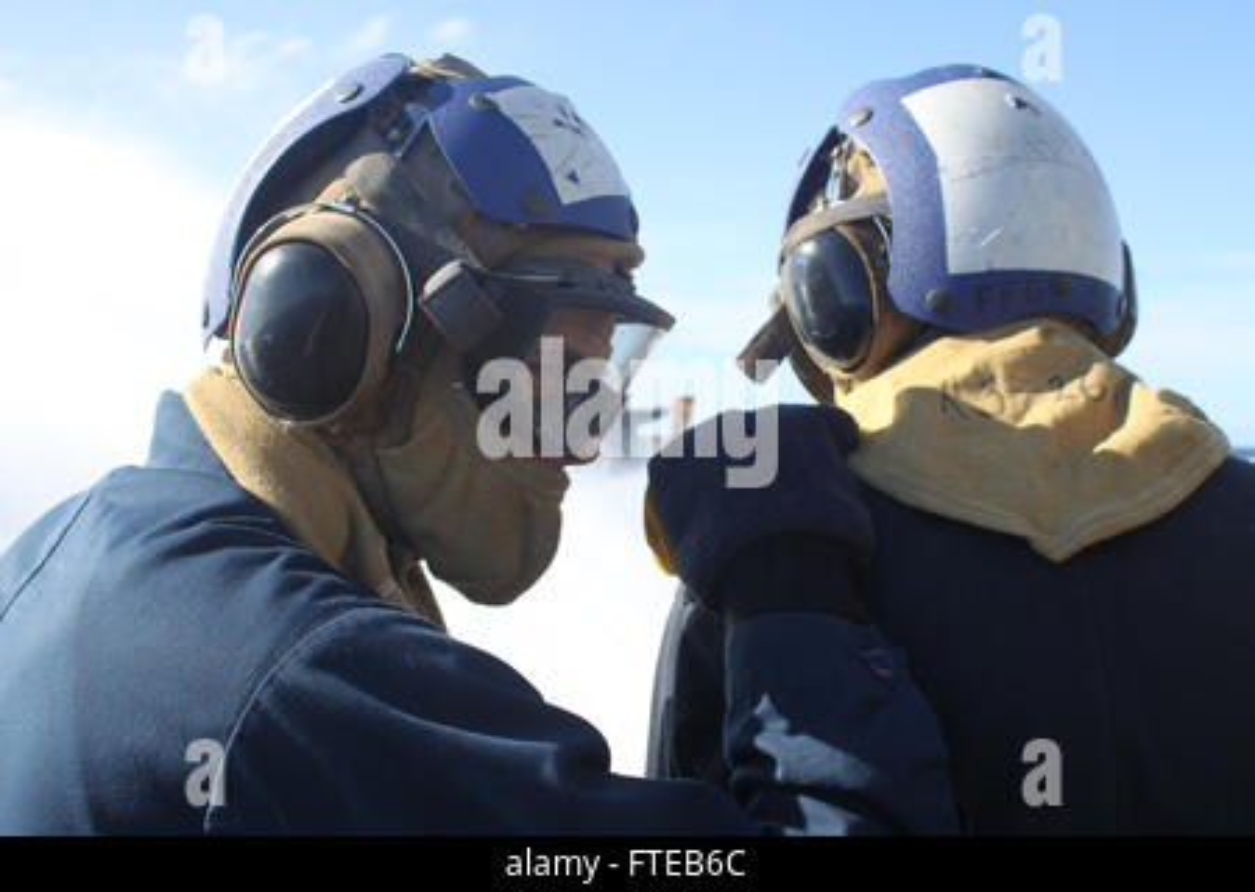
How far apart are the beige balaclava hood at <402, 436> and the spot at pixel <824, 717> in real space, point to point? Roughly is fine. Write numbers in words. twenty-nine centimetres
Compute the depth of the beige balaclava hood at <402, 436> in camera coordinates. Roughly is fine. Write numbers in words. eighty-five centimetres
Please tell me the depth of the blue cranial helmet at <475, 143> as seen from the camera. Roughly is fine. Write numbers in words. eighty-eight centimetres
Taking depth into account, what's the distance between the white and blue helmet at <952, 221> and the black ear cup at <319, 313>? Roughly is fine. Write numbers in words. thirty-three centimetres
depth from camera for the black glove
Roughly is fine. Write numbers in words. seventy-one centimetres
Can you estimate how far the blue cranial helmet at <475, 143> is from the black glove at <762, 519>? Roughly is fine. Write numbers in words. thirty centimetres
